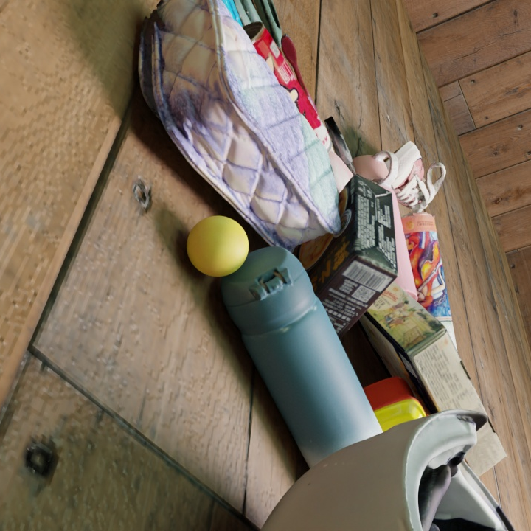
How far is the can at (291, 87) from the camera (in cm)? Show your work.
Opposite edges: (245, 25), (332, 148)
Physical size parallel to the image plane ≈ 14.1 cm
Size in the image = sqrt((332 - 245)^2 + (148 - 25)^2) = 151 px
Focal length ≈ 680 px
Depth = focal length * physical size / size in the image = 680 * 14.1 / 151 = 63.5 cm
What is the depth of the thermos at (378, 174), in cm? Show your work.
Opposite edges: (371, 155), (410, 294)
Physical size parallel to the image plane ≈ 17.4 cm
Size in the image = sqrt((410 - 371)^2 + (294 - 155)^2) = 144 px
Depth = focal length * physical size / size in the image = 680 * 17.4 / 144 = 82.2 cm
